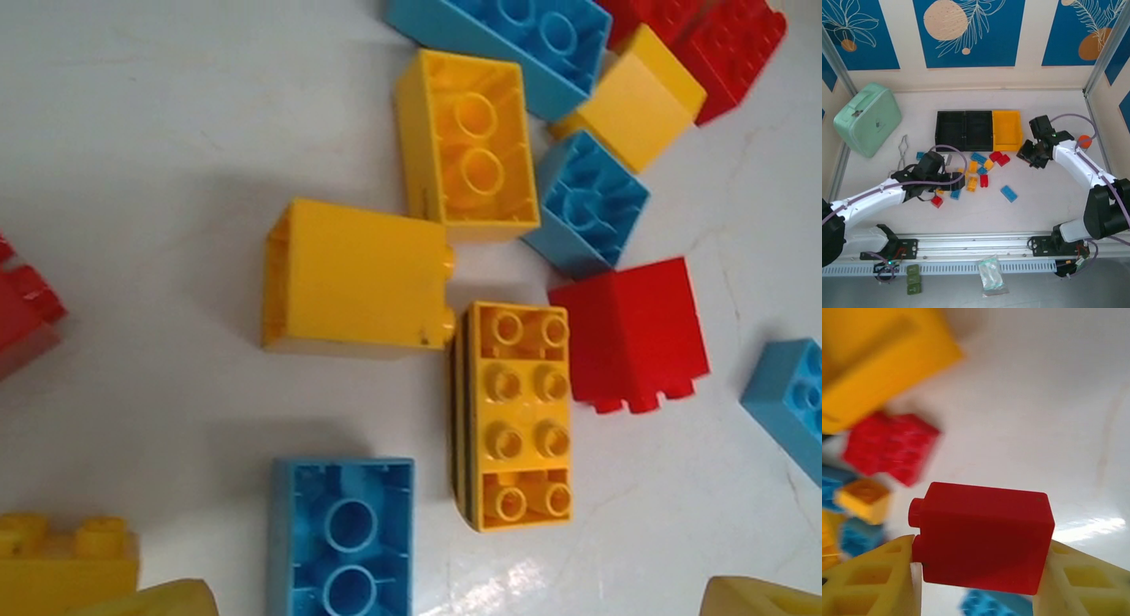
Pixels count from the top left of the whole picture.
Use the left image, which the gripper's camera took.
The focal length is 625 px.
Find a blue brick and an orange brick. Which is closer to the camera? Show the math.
Blue brick: pixel (339, 594), depth ≈ 15.1 cm
Orange brick: pixel (513, 416), depth ≈ 17.5 cm
Depths: 15.1 < 17.5
Closer: blue brick
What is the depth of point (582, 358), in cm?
19.9
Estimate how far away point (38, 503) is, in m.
0.14
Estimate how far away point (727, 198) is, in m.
0.25
